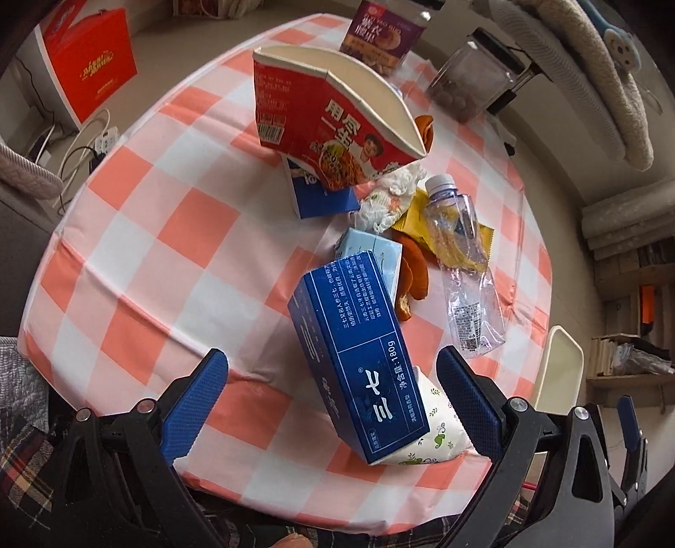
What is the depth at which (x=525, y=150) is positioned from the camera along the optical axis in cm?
90.2

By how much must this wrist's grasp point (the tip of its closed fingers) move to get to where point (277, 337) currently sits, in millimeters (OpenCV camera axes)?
(-43, 11, 66)

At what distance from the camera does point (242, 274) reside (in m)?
0.198

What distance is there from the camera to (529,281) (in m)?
0.303

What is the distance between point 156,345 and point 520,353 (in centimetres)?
41.2

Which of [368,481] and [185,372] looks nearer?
[185,372]

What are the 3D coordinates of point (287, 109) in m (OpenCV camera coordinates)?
(-0.036, -0.134, 0.171)

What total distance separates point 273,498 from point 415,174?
327 millimetres

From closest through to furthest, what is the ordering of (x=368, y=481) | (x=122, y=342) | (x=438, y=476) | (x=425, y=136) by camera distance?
(x=122, y=342)
(x=368, y=481)
(x=438, y=476)
(x=425, y=136)

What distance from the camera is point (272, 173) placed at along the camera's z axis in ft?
0.728

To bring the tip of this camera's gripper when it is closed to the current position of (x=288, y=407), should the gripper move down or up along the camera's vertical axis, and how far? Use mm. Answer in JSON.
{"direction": "down", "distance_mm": 68}

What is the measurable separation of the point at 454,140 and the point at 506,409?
367 millimetres

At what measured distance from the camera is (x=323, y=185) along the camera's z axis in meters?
0.211

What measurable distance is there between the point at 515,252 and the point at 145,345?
0.442m

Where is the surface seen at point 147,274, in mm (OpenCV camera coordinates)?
(-151, -4, 175)

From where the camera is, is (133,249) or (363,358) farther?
(133,249)

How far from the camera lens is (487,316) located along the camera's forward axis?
208mm

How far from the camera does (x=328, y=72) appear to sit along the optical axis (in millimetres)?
132

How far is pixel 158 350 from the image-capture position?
0.545ft

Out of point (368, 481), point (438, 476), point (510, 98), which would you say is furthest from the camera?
point (510, 98)

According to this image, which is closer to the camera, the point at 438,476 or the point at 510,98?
the point at 438,476

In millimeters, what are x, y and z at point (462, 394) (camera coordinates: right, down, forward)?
(51, 45, 85)

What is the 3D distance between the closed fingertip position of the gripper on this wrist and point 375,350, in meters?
0.023

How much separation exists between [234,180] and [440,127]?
0.966 feet

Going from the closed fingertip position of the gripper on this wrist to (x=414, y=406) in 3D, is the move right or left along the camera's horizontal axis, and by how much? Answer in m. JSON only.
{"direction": "right", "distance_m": 0.043}

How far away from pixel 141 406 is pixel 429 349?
235 mm

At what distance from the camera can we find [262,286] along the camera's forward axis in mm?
201
